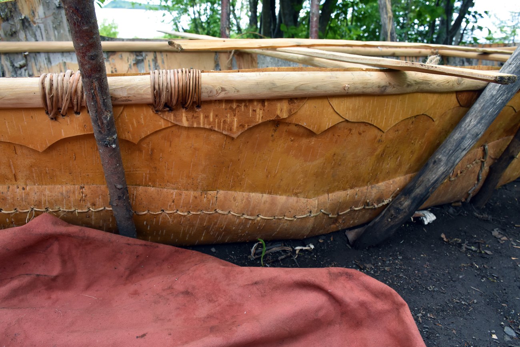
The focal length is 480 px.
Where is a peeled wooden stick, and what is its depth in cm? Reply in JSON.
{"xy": [309, 43], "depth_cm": 198.3}
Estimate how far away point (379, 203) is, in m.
1.753
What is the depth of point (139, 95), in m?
1.295
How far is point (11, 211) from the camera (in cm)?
139.9
